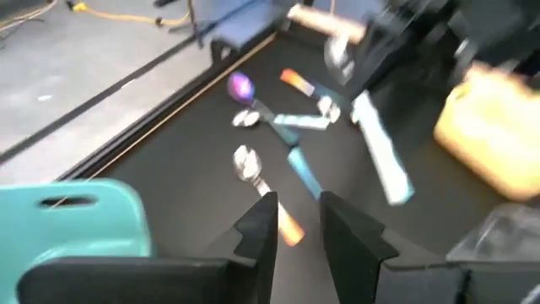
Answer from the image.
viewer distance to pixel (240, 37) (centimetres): 218.1
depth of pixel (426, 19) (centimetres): 22.2
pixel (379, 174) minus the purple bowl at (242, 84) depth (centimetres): -8.5
